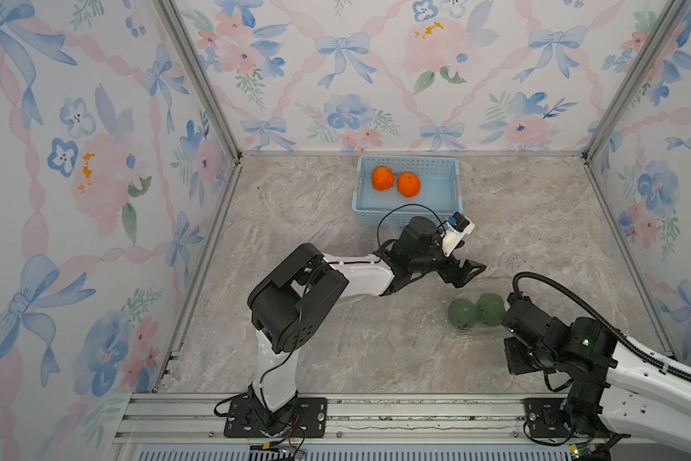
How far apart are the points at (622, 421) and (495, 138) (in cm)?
83.5
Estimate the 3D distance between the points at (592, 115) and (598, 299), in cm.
56.3
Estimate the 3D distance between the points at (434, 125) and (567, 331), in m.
0.740
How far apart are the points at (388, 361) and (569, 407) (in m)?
0.366
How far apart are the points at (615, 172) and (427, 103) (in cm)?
61.2
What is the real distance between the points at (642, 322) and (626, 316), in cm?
3.7
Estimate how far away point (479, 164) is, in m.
1.210
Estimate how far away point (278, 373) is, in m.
0.567
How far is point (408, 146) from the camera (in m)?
1.258
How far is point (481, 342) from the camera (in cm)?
85.9
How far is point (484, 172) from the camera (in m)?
1.188
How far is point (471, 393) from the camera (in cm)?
79.1
